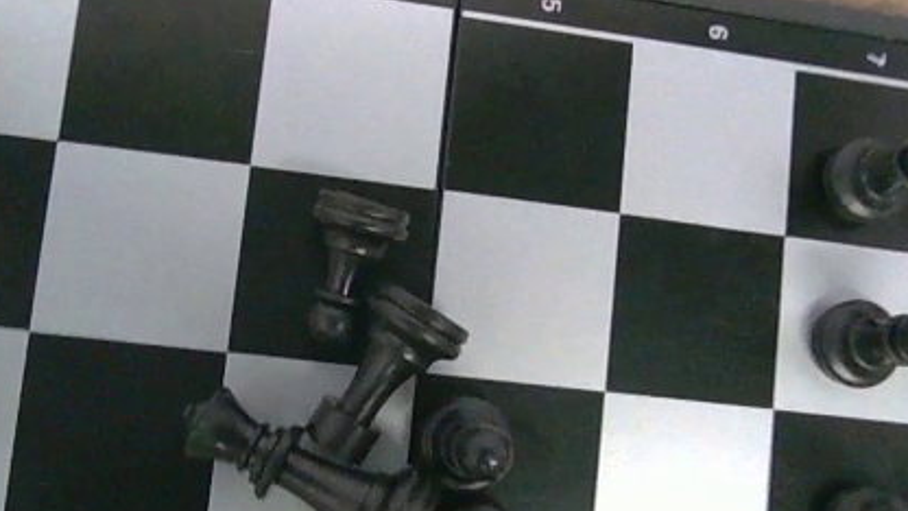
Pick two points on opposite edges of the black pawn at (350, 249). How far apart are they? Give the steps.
Real span ≈ 2.4 cm
Opposite edges: (321, 339), (367, 200)
Span in pixels = √((367 - 321)² + (339 - 200)²) = 146 px
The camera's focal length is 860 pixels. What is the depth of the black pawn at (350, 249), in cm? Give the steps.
Depth = focal length · real span / span in pixels = 860 · 2.4 / 146 = 14.1 cm
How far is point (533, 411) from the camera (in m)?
0.147
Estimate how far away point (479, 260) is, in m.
0.148
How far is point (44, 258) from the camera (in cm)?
13.9
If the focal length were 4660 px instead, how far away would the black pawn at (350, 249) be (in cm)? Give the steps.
Depth = focal length · real span / span in pixels = 4660 · 2.4 / 146 = 76.6 cm
